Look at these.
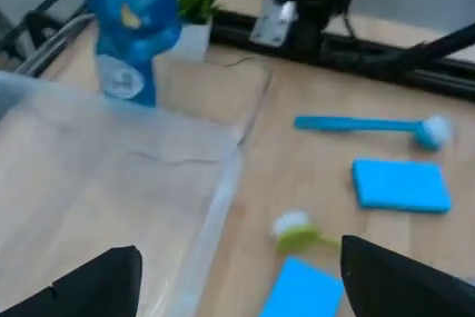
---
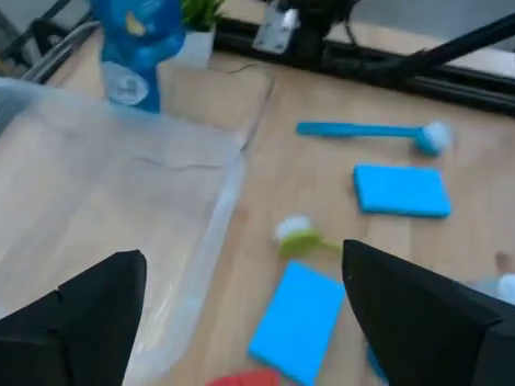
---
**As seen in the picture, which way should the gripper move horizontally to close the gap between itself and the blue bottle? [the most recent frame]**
left

